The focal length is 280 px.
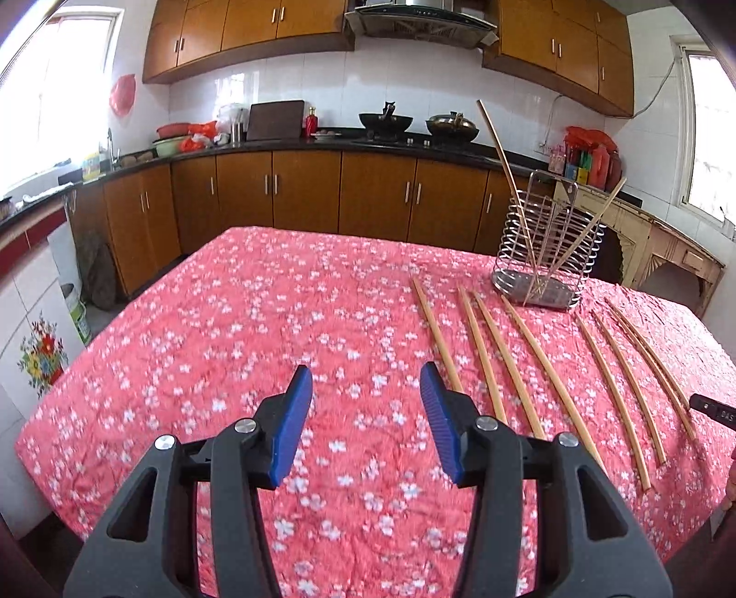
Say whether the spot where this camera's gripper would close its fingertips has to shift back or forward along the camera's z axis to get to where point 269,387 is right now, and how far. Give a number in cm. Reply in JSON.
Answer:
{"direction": "forward", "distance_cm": 6.5}

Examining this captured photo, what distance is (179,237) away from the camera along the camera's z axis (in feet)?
5.274

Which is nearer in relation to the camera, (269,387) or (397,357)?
(269,387)

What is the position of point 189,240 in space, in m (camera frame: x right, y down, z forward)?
(-1.197, -0.393, 1.620)

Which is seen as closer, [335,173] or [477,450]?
[477,450]

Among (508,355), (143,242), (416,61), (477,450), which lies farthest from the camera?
(416,61)

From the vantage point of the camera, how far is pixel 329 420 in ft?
0.583

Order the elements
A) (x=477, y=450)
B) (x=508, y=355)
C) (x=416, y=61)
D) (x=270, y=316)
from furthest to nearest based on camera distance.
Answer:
(x=416, y=61), (x=270, y=316), (x=508, y=355), (x=477, y=450)

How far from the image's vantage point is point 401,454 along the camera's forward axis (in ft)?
0.522

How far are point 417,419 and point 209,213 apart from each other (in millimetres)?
1769

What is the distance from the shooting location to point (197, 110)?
5.295 feet

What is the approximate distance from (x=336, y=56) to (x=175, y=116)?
145.4 cm

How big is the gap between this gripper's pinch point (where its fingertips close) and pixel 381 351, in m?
0.112

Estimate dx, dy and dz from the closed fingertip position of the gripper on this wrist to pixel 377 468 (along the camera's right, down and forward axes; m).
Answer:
(0.006, 0.068, 0.019)

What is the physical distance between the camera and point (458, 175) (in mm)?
1280

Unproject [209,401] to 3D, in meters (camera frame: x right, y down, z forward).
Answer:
(-0.115, 0.075, 0.175)

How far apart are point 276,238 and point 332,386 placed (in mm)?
307

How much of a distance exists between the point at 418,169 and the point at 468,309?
1194mm

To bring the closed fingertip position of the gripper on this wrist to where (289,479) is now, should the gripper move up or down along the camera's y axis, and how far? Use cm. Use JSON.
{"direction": "down", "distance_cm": 7.0}

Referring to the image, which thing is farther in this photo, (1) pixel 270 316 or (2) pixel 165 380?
(1) pixel 270 316

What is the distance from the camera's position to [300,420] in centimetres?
9.3

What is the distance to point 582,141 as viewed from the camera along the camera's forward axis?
131.1 cm

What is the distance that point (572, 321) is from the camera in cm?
30.5

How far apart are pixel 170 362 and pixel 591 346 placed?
442mm

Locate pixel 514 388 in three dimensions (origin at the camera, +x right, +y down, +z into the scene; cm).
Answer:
(12.5, 7.5, 21.0)

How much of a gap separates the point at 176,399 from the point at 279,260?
0.799 ft

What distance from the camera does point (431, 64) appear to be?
1.377 m
